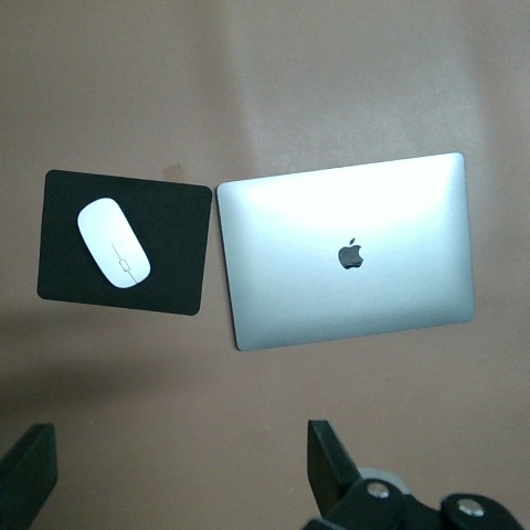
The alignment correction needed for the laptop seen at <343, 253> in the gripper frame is 6.8 inches right and 2.0 inches up.
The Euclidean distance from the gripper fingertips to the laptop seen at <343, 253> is 16.1 inches.
